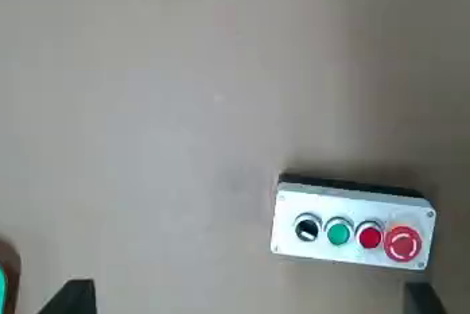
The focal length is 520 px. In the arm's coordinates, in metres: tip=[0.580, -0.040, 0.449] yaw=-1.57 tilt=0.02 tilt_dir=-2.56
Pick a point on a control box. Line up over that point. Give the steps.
Control box: at (325, 220)
Going straight down, the gripper lands at: (275, 108)
Gap right in the image ~ 0.052 m
Gap up in the image ~ -0.113 m
Image right, in the arm's axes = (cos(yaw), sin(yaw)) = (cos(-1.57), sin(-1.57)) = (0.001, -1.000)
Image up, in the arm's axes = (-sin(yaw), cos(yaw)) = (1.000, 0.001)
Move = gap right * image right + gap up * image up = 0.052 * (0.001, -1.000) + (-0.113) * (1.000, 0.001) = (-0.113, -0.052) m
New position = tip + move = (0.580, -0.040) + (-0.113, -0.052) = (0.467, -0.092) m
Length of the move = sqrt((-0.113)**2 + (-0.052)**2) = 0.124 m
Lined up to begin with (within 0.02 m)? 0.124 >= 0.02, so no
